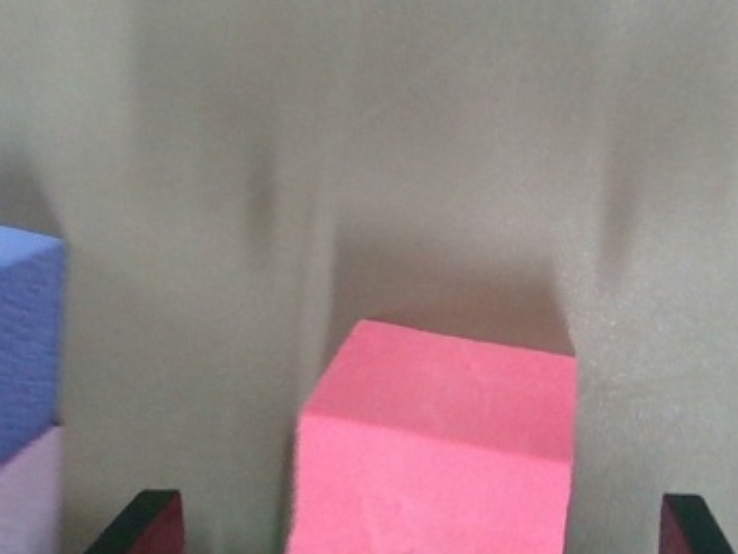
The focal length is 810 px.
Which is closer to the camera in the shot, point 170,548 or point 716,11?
point 170,548

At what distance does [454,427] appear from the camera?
178mm

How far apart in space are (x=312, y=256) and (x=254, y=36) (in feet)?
0.20

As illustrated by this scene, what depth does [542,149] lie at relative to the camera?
206 mm

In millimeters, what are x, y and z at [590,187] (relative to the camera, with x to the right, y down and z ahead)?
(58, -23, 206)

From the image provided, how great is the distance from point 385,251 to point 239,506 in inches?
3.72

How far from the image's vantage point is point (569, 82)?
199mm

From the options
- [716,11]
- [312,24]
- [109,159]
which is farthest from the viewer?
[109,159]

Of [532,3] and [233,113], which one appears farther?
[233,113]

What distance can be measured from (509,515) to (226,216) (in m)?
0.11

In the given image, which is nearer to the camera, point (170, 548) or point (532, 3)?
point (170, 548)

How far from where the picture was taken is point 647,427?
0.725 ft

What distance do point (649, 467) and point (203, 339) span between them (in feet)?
0.43

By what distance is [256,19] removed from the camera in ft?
0.70

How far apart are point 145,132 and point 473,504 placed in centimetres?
13.3

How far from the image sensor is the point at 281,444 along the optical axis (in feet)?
0.81

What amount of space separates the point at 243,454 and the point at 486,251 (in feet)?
0.32

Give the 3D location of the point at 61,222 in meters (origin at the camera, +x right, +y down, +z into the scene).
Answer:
(-0.086, -0.016, 0.242)

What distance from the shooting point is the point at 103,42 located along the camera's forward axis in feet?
0.73

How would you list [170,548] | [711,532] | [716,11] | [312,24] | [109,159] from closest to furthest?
[711,532], [170,548], [716,11], [312,24], [109,159]

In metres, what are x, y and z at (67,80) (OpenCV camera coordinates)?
(-0.081, -0.054, 0.229)

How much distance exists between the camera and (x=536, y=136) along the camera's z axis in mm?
205

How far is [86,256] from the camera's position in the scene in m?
0.24
